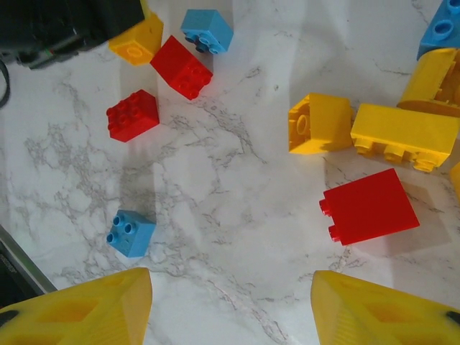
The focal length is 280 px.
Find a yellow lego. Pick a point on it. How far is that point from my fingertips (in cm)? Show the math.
Where the fingertips would meet: pixel (231, 284), depth: about 9.3 cm
Yellow lego: pixel (420, 138), depth: about 14.3 cm
Ahead = object depth - fingertip depth = 14.3 - 9.3 = 5.0 cm
Right of the fingertips: about 9.7 cm
Down from the fingertips: about -5.5 cm
Distance = sqrt(ahead^2 + right^2 + down^2) = sqrt(5.0^2 + 9.7^2 + (-5.5)^2) = 12.2 cm
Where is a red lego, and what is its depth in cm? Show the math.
Position in the image: (369, 208)
Edge pixels: (357, 180), (377, 236)
Size in pixels = sqrt((377 - 357)^2 + (236 - 180)^2) = 59 px
True size: about 3.1 cm
Depth = focal length * true size / size in pixels = 280 * 3.1 / 59 = 14.7 cm
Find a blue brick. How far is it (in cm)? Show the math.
Position in the image: (205, 28)
Edge pixels: (181, 30), (233, 33)
Size in pixels = sqrt((233 - 181)^2 + (33 - 30)^2) = 52 px
True size: about 4.5 cm
Depth = focal length * true size / size in pixels = 280 * 4.5 / 52 = 24.2 cm
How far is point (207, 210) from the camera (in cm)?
23.1
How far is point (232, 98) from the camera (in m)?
0.24
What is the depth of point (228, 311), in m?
0.21
